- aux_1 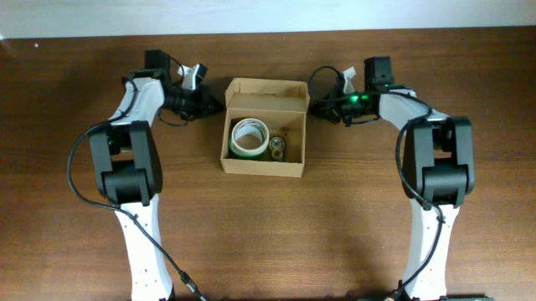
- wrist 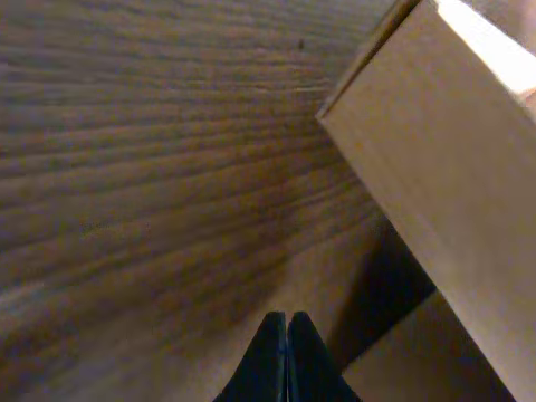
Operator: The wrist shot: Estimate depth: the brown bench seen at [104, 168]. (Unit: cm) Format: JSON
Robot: {"value_cm": 7.3}
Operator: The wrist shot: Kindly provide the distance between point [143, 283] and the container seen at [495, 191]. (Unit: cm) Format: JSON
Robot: {"value_cm": 7.7}
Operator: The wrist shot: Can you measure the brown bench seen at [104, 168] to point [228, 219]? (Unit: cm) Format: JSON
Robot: {"value_cm": 3.3}
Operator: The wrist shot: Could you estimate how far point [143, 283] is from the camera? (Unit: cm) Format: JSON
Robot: {"value_cm": 8.2}
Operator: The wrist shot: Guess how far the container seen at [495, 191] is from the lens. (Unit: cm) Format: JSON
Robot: {"value_cm": 6.9}
